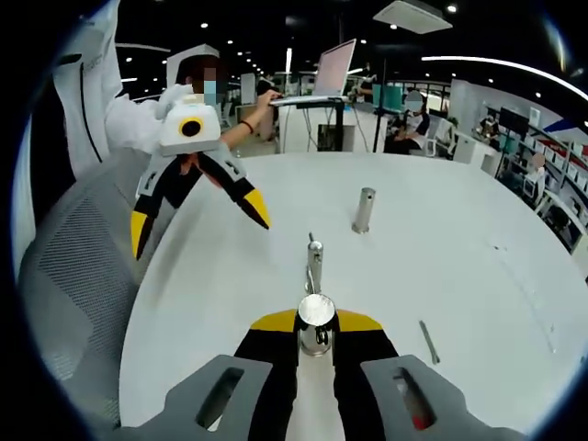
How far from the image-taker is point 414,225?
0.29 meters

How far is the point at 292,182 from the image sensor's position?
402mm

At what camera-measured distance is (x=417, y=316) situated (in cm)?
16.4

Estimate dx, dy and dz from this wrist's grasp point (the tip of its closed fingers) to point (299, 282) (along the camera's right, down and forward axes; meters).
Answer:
(-0.010, 0.002, 0.081)

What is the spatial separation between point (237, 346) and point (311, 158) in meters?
0.49

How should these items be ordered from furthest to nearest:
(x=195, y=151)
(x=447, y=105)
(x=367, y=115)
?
(x=447, y=105) → (x=367, y=115) → (x=195, y=151)

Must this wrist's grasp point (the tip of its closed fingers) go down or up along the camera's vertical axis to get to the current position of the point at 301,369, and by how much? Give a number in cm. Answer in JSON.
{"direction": "down", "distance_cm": 6.1}

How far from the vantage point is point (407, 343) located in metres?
0.14

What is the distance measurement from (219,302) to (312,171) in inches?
14.12

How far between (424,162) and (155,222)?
0.79 metres

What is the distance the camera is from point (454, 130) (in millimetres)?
2217

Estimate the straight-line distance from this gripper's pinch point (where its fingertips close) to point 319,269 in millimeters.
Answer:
53

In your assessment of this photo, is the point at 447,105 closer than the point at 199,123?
No

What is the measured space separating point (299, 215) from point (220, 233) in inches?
4.90

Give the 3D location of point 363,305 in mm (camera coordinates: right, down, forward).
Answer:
(59, 83, 182)

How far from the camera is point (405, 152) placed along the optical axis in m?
1.98

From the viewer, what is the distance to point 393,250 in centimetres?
24.5

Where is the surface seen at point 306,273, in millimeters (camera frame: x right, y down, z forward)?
(1, 56, 217)

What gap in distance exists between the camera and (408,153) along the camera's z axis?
6.456ft

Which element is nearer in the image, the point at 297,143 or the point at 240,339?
the point at 240,339

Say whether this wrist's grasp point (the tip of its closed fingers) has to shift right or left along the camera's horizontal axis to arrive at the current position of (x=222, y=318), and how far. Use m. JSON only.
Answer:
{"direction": "left", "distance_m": 0.087}

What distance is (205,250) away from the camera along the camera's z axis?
0.794ft

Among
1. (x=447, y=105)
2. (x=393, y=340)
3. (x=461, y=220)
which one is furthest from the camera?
(x=447, y=105)

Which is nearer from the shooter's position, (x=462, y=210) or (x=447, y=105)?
(x=462, y=210)

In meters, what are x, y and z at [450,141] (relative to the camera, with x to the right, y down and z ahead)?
(2.344, -1.351, 2.285)

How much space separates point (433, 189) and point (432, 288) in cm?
31.3

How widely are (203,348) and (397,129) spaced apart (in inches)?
102.32
